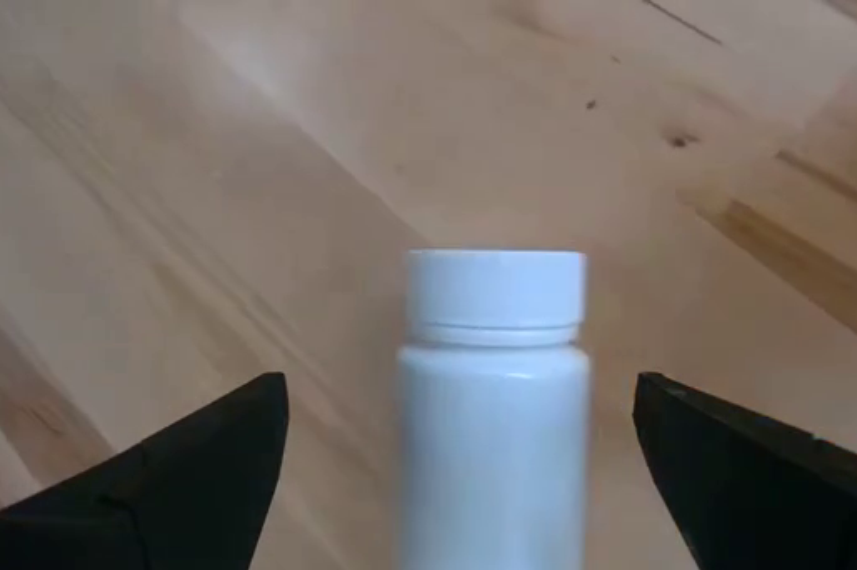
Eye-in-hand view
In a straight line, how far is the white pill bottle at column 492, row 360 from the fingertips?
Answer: 0.6 inches.
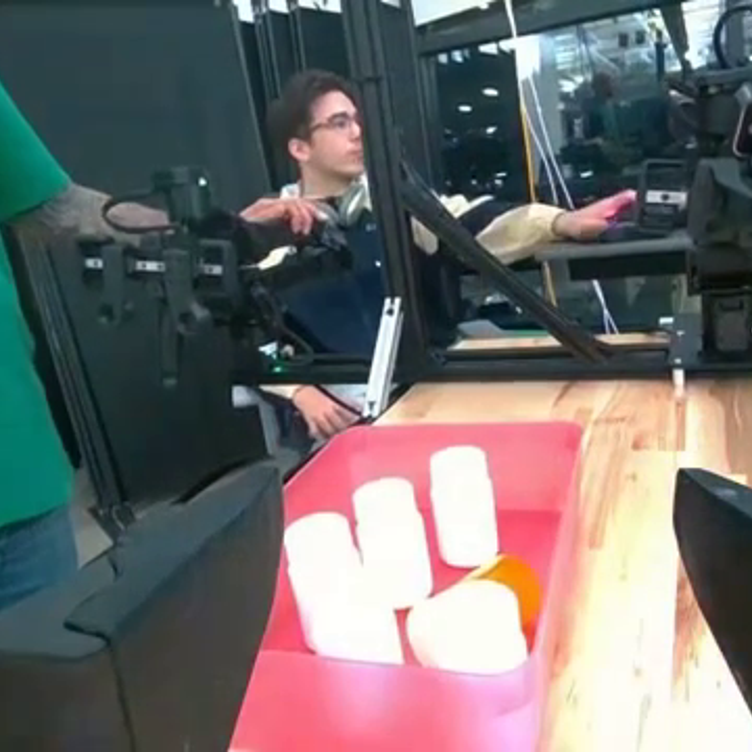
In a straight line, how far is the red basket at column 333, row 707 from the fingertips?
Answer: 8.5 inches.
